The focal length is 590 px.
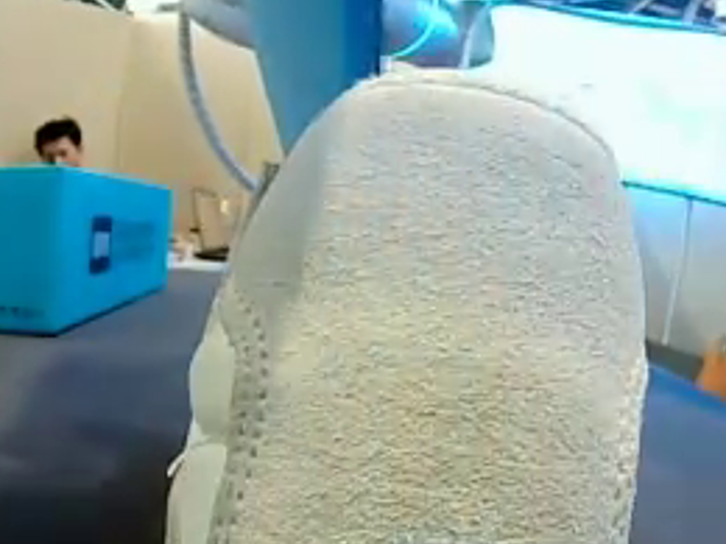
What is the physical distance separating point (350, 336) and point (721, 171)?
2083 mm

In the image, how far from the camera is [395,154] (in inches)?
3.66

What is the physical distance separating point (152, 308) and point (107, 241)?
3.81 inches

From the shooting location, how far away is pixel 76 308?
0.49 meters

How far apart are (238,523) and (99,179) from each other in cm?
51.4

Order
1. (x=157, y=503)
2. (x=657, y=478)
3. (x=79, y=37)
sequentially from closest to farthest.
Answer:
(x=157, y=503)
(x=657, y=478)
(x=79, y=37)

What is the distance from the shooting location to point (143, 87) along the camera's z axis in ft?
8.53

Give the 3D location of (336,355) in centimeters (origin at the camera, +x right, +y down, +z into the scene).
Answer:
(-0.4, 1.2, 8.1)

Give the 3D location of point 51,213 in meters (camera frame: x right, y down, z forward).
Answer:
(-0.250, -0.059, 0.434)

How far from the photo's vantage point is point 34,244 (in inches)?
17.05

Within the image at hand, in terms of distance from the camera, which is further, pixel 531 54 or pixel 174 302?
pixel 531 54

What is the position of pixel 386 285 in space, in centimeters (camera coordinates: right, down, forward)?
(0.3, 0.2, 8.5)

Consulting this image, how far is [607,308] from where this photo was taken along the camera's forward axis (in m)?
0.09

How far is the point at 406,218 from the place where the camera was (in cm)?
8.9

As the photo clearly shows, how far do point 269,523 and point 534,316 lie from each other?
48 millimetres

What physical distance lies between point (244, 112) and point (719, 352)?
2.09 metres

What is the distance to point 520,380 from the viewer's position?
0.08m

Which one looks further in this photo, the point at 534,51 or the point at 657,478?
the point at 534,51

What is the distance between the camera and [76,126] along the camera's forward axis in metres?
2.19

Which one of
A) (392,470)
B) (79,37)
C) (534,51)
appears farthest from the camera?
(79,37)

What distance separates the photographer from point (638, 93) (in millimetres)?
1855

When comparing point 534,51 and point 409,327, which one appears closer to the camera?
point 409,327
